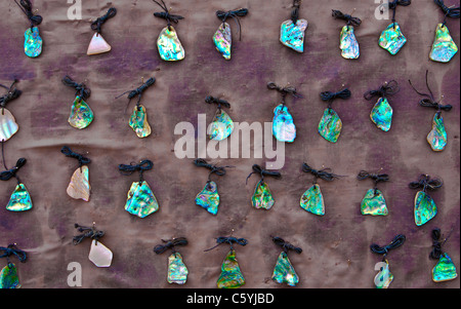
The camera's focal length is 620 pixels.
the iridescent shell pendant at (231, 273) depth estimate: 72 centimetres.
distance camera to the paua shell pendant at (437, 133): 72 centimetres.
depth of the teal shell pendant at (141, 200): 72 centimetres.
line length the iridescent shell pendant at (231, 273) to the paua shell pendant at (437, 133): 29 centimetres.
